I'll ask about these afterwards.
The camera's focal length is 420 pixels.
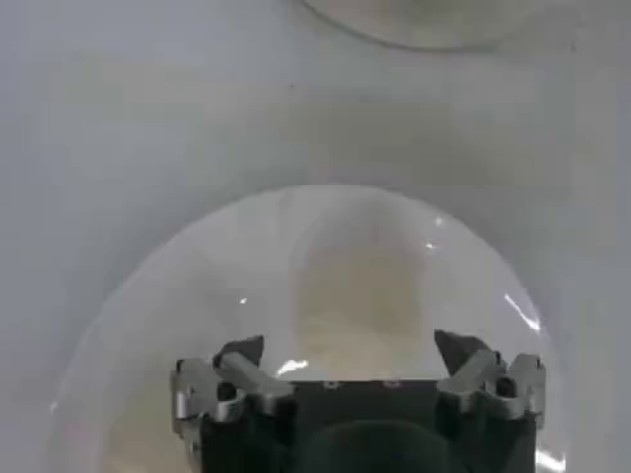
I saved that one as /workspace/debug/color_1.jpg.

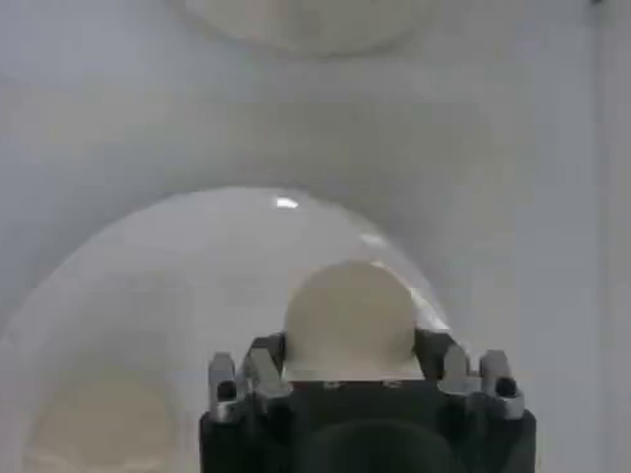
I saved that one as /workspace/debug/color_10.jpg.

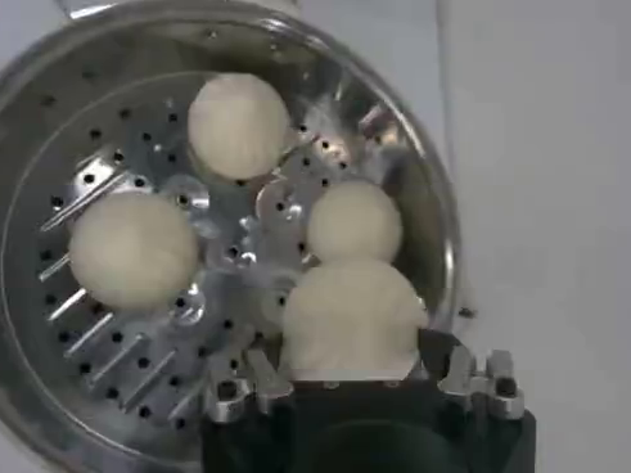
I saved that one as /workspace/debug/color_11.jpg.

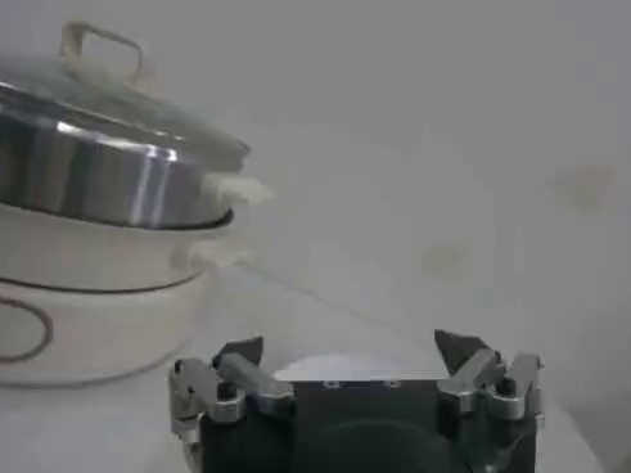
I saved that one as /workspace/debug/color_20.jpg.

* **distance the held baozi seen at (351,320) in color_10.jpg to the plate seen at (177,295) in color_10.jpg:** 0.137 m.
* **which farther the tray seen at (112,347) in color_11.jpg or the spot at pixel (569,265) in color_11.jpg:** The spot at pixel (569,265) in color_11.jpg.
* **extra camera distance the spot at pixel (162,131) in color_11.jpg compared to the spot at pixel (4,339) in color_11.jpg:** 0.073 m.
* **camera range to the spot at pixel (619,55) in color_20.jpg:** 0.546 m.
